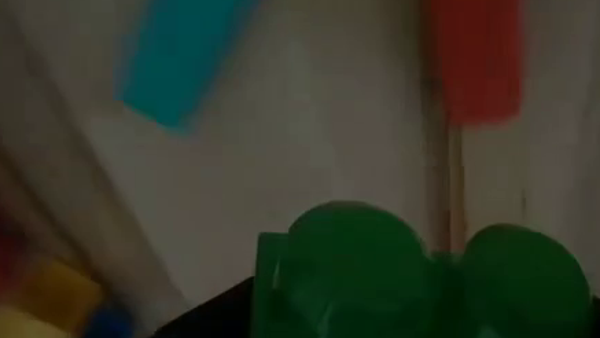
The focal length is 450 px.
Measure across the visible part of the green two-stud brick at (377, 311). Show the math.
Physical span ~ 5.7 cm
Edges: (253, 311), (592, 311)
Apparent span = 592 - 253 = 339 px
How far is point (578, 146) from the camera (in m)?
0.163
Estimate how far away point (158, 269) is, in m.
0.222
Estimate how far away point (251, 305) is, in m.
0.087
